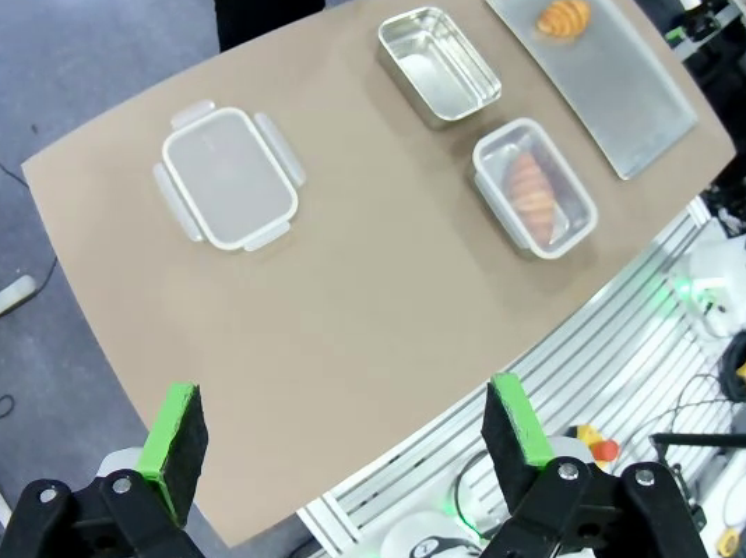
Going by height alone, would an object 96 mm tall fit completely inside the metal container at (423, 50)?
no
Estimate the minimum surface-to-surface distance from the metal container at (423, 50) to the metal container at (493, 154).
42 mm
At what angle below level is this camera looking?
74 degrees
